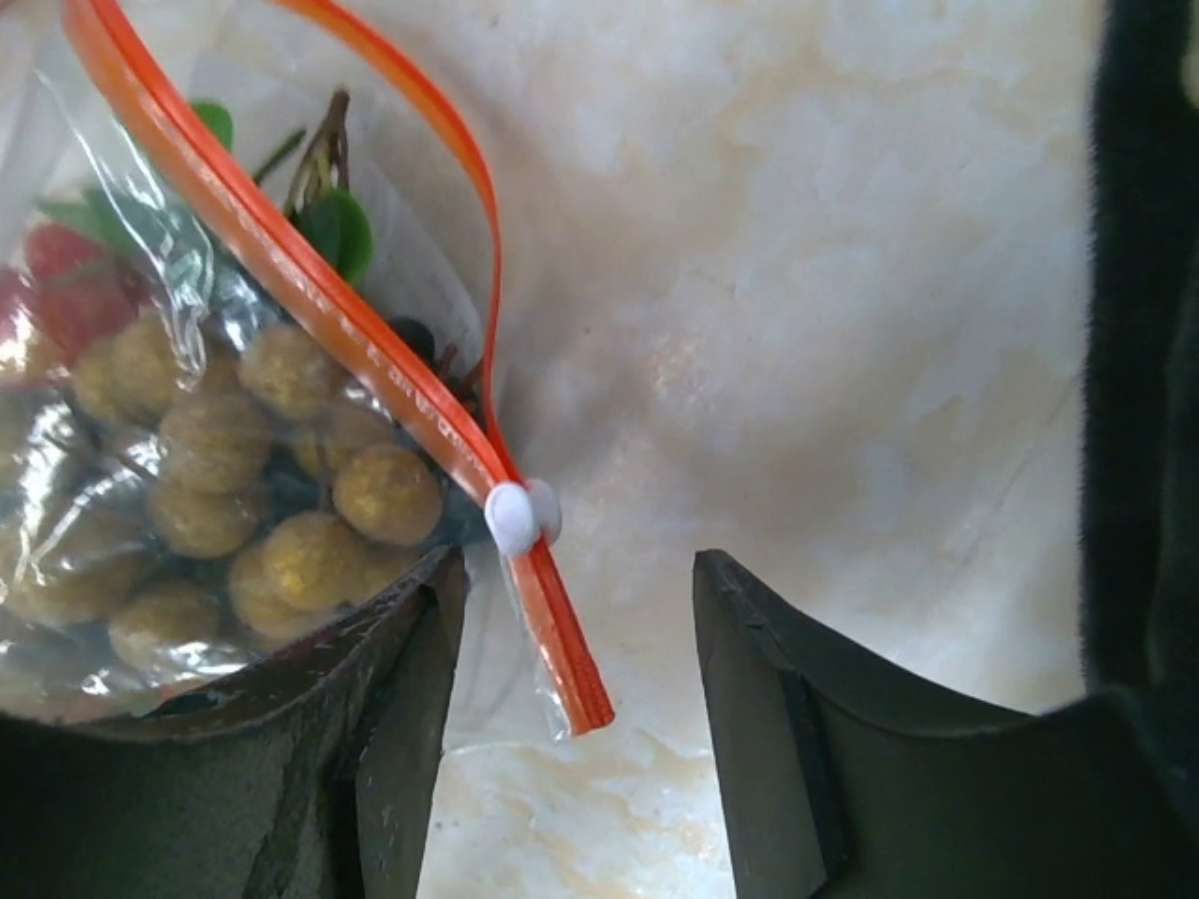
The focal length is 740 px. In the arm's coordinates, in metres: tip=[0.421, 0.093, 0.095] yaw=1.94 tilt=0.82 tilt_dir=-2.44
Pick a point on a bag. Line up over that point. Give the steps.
Bag: pixel (248, 356)
Going straight down, the gripper lands at: (667, 496)
Gap right in the picture ≈ -0.076 m
Gap up in the picture ≈ 0.040 m
Picture right, in the arm's axes = (cos(yaw), sin(yaw)) = (cos(1.94), sin(1.94)) = (-0.361, 0.933)
Picture up, in the arm's axes = (-sin(yaw), cos(yaw)) = (-0.933, -0.361)
Move = gap right × picture right + gap up × picture up = -0.076 × (-0.361, 0.933) + 0.040 × (-0.933, -0.361) = (-0.010, -0.085) m
Target = tip + move = (0.421, 0.093) + (-0.010, -0.085) = (0.411, 0.008) m
Distance to move = √((-0.010)² + (-0.085)²) = 0.086 m
Lined up to begin with (within 0.02 m)? 0.086 ≥ 0.02, so no
